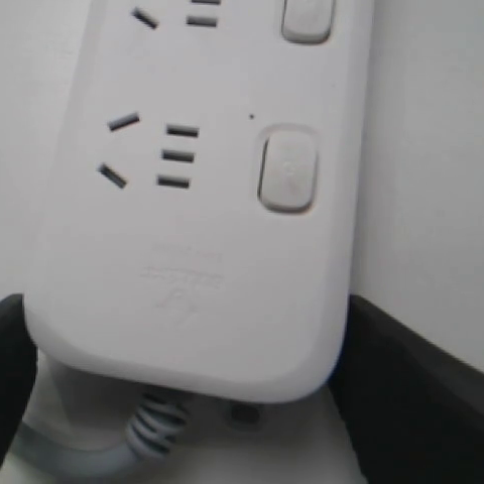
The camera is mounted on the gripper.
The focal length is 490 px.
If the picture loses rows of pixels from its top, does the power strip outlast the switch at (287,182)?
yes

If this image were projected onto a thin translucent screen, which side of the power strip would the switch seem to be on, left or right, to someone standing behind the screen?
left

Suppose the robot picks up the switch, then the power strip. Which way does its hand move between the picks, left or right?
left

